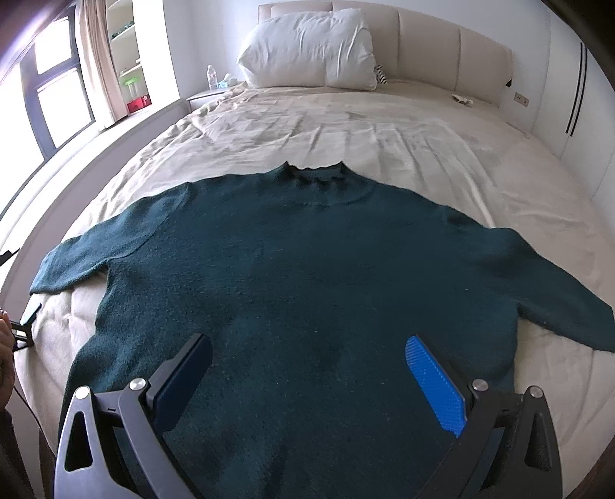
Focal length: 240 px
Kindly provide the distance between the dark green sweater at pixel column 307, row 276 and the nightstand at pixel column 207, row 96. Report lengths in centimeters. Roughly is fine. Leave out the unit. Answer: 176
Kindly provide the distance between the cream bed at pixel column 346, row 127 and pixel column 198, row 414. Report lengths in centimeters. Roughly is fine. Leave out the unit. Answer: 59
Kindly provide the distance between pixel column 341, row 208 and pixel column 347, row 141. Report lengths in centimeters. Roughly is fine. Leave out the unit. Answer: 24
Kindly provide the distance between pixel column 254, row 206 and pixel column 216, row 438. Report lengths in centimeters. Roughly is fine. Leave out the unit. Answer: 25
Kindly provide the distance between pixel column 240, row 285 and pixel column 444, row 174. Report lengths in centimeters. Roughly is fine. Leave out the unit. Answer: 39
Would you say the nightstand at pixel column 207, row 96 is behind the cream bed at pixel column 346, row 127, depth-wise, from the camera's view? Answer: Yep.
